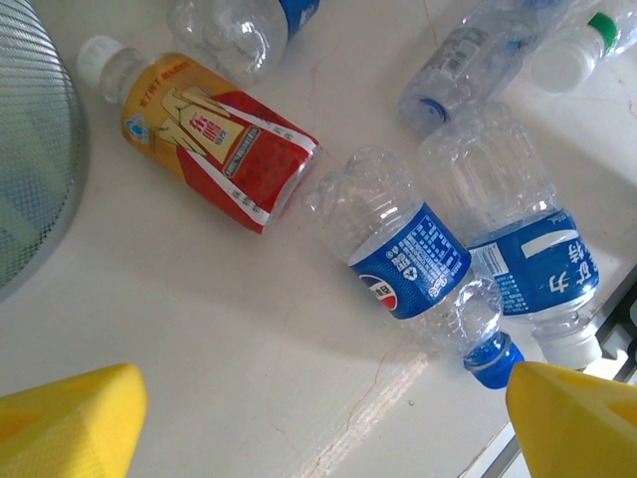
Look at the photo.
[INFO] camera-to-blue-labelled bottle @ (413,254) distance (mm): 199
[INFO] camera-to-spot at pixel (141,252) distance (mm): 224
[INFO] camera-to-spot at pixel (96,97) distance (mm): 236
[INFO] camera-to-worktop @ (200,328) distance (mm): 222
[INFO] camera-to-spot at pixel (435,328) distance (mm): 205
